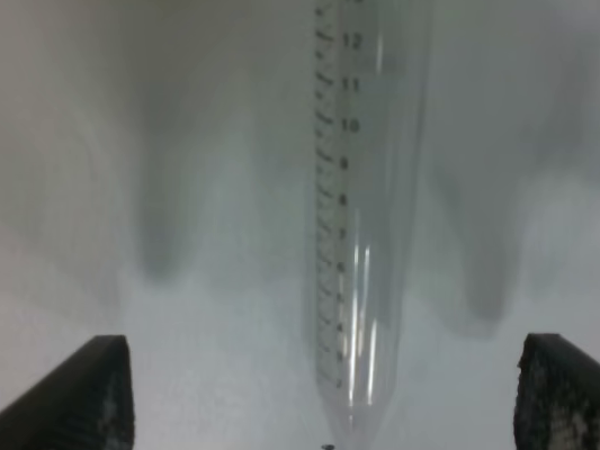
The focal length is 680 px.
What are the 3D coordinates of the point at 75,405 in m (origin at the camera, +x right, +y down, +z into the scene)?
(-0.030, 0.024, 0.094)

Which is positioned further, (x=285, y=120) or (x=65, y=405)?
(x=285, y=120)

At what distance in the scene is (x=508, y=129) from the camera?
0.126 metres

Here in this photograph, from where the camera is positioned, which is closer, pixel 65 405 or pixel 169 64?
pixel 65 405

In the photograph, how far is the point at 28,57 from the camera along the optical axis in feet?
0.391

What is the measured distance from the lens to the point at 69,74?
0.395 feet

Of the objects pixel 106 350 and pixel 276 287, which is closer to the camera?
pixel 106 350

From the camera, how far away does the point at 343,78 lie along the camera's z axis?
0.398ft

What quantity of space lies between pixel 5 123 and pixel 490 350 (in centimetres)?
10.7

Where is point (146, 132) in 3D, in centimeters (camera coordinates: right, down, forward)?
(-2.8, -1.7, 12.5)

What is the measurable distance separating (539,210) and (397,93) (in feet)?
0.122

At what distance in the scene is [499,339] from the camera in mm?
146

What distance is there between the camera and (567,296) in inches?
5.58

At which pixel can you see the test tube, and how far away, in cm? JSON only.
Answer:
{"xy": [374, 186], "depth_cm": 13.1}

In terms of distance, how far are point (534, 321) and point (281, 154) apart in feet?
0.211

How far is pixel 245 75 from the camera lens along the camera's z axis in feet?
0.397

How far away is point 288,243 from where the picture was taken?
0.136m
